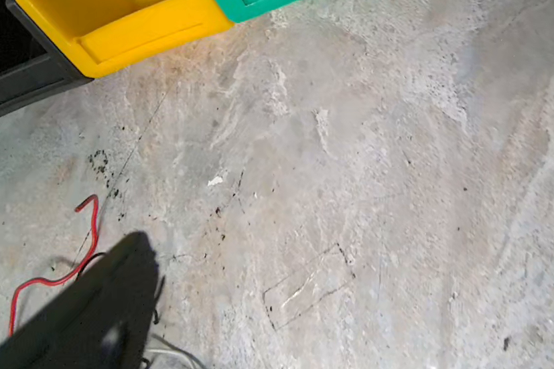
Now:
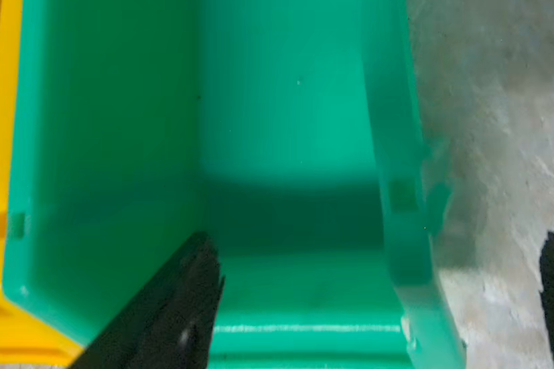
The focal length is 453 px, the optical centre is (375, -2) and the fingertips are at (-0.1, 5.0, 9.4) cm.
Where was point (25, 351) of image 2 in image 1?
[164, 36]
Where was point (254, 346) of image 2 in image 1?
out of view
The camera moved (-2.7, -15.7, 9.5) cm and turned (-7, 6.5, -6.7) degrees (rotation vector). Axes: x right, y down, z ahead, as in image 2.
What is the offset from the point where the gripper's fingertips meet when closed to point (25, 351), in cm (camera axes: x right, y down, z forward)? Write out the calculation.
Same point in image 1: (164, 36)
Lens distortion: small
With the camera's turn undone = (164, 36) rotated by (7, -6.5, 6.7) degrees = (98, -48)
Parallax in y = -48 - 351 = -399 px
Pixels from centre = -48 - (-2) = -46 px
Depth = (focal length × move down - pixels from centre × move ahead) / parallax = (453 × (-15.7) - (-46) × 9.5) / (-399) = (-7112.1 - (-437)) / (-399) = -6675.1 / (-399) = 16.7 cm
Right of the camera ≈ -13.0 cm
Down from the camera ≈ 12.2 cm
Offset = (right, down, depth) - fingertips = (-13.0, 12.2, 16.7) - (-0.1, 5.0, 9.4) = (-12.9, 7.2, 7.3) cm
Between the fingers? no
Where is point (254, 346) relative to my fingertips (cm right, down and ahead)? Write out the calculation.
Same point in image 1: out of view, so can't triangulate
Depth ≈ 14.4 cm
Right of the camera ≈ -3.9 cm
Down from the camera ≈ 10.4 cm
Offset = (right, down, depth) - fingertips = (-3.9, 10.4, 14.4) - (-0.1, 5.0, 9.4) = (-3.8, 5.4, 5.0) cm
Between the fingers? no
